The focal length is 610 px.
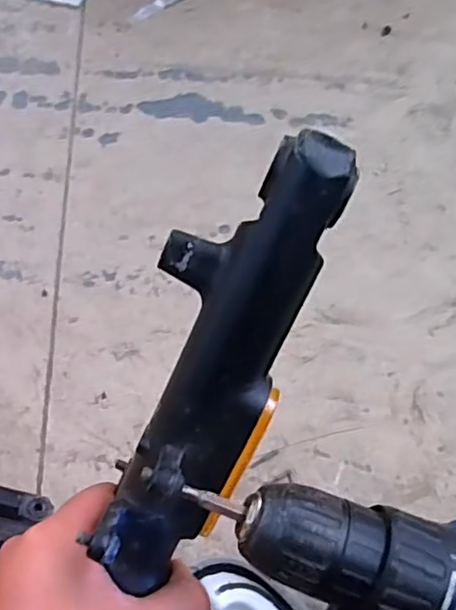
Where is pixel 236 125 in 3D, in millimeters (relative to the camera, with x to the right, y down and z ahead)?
(9, -327, 1248)

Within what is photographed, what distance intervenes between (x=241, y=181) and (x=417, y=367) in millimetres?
466

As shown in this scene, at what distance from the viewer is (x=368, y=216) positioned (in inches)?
45.01

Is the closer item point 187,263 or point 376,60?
point 187,263

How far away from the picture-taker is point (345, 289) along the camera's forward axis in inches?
40.99

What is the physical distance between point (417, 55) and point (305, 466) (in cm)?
91.2

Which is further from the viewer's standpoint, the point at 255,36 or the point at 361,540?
the point at 255,36

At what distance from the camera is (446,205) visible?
3.801ft

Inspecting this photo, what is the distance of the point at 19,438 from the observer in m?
0.861

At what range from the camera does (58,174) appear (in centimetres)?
115.9

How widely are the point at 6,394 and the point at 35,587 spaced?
73.1cm

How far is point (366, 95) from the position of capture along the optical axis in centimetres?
129.4

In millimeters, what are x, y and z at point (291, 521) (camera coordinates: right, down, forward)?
(22, 75, 206)

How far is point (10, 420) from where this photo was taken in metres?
0.875

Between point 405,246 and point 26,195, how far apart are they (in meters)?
0.676

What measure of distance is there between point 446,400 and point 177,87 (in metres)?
0.786

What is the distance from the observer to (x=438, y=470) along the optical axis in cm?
91.0

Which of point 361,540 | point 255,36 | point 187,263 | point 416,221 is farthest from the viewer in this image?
point 255,36

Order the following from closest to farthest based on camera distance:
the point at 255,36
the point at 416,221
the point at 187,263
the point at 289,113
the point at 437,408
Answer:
the point at 187,263
the point at 437,408
the point at 416,221
the point at 289,113
the point at 255,36

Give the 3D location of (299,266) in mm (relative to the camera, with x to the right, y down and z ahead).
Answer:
(25, -12, 227)

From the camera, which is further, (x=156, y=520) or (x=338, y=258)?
(x=338, y=258)

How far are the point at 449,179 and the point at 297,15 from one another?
507mm

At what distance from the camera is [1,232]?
1086 mm
